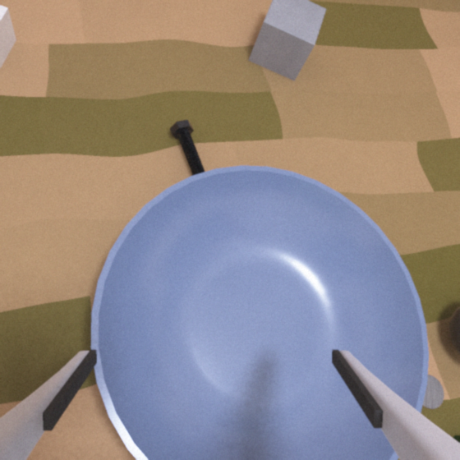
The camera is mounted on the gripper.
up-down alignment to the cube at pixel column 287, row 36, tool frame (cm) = 15.6 up
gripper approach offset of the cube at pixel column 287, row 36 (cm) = 14.0
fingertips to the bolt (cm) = 14.4
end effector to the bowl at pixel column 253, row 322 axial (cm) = 7.8
